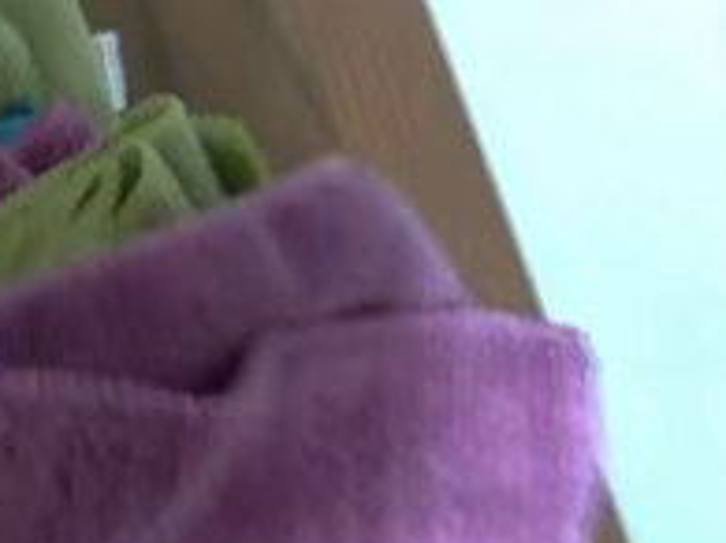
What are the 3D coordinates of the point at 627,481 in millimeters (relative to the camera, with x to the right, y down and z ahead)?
(108, 90, 561)

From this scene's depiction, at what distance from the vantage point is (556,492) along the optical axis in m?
0.208

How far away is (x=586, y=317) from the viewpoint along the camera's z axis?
1.693 ft

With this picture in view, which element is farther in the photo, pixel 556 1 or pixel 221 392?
pixel 556 1

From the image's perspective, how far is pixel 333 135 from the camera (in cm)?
40.1

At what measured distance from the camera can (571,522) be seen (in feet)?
0.695

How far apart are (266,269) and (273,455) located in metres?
0.027

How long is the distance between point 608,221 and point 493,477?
0.295m

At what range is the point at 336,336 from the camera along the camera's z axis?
0.613ft

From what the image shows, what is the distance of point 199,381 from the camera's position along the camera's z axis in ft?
0.553

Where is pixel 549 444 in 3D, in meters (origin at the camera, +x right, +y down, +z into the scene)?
(0.028, 0.027, 0.205)

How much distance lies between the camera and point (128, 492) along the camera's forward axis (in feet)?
0.517

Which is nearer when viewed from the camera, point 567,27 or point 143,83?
point 143,83

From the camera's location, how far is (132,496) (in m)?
0.158

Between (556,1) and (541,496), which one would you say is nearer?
(541,496)

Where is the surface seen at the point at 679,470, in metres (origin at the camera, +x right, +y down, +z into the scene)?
(0.125, 0.082, 0.546)

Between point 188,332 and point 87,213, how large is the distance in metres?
0.043

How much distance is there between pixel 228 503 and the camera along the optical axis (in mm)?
169

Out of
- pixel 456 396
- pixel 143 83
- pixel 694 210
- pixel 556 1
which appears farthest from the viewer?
pixel 694 210

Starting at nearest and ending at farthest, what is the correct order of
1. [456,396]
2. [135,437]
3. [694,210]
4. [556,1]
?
[135,437] < [456,396] < [556,1] < [694,210]

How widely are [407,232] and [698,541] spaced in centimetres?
40.1

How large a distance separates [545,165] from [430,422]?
29.7 cm

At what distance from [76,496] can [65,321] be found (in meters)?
0.023
